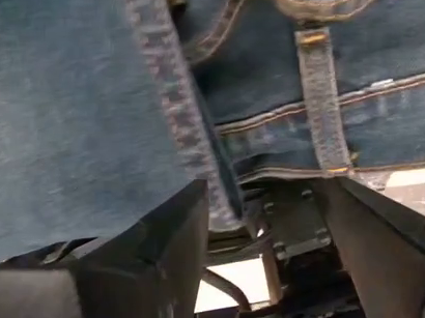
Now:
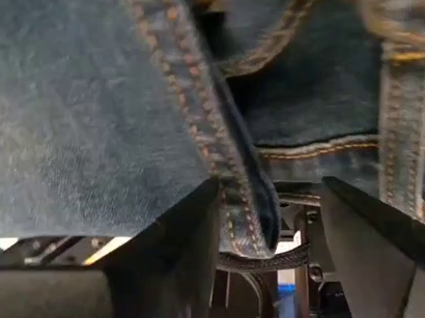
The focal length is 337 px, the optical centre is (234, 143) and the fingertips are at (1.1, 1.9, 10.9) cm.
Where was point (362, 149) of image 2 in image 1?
[295, 114]
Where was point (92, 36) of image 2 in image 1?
[87, 28]
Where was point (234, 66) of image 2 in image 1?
[194, 50]
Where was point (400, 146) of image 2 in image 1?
[320, 101]
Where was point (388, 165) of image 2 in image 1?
[315, 119]
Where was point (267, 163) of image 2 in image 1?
[227, 140]
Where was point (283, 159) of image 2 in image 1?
[238, 131]
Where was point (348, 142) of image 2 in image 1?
[285, 110]
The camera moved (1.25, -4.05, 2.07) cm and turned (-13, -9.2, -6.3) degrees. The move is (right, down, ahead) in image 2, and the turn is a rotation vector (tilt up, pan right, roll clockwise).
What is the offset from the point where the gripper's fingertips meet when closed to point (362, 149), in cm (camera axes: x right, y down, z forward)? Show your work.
Same point in image 1: (295, 114)
Lens distortion: small
With the camera's turn undone = (295, 114) rotated by (13, 9.2, 6.3) degrees = (365, 42)
Shift in y = 42 − 149 = -107 px
Pixels from centre = 42 − 143 = -101 px
Depth = (focal length × move down − pixels from centre × move ahead) / shift = (337 × (-4.05) − (-101) × 2.07) / (-107) = (-1364.85 − (-209.07)) / (-107) = -1155.78 / (-107) = 10.8 cm
Right of the camera = (x − centre x) × depth / focal length = (362 − 234) × 10.8 / 337 = 4.1 cm
Down from the camera = (y − centre y) × depth / focal length = (149 − 143) × 10.8 / 337 = 0.2 cm
From the fingertips = (right, down, depth) − fingertips = (4.1, 0.2, 10.8) − (1.1, 1.9, 10.9) = (3.0, -1.7, -0.1) cm
If I closed now, would that point be between the fingertips? maybe
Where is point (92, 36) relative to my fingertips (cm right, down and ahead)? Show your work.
Same point in image 1: (87, 28)
Lens distortion: small
With the camera's turn undone = (87, 28) rotated by (13, 9.2, 6.3) degrees = (153, -71)
Shift in y = -71 − 36 = -107 px
Pixels from centre = -71 − 143 = -214 px
Depth = (focal length × move down − pixels from centre × move ahead) / shift = (337 × (-4.05) − (-214) × 2.07) / (-107) = (-1364.85 − (-442.98)) / (-107) = -921.87 / (-107) = 8.6 cm
Right of the camera = (x − centre x) × depth / focal length = (92 − 234) × 8.6 / 337 = -3.6 cm
Down from the camera = (y − centre y) × depth / focal length = (36 − 143) × 8.6 / 337 = -2.7 cm
From the fingertips = (right, down, depth) − fingertips = (-3.6, -2.7, 8.6) − (1.1, 1.9, 10.9) = (-4.7, -4.6, -2.3) cm
If I closed now, would that point be between the fingertips? no
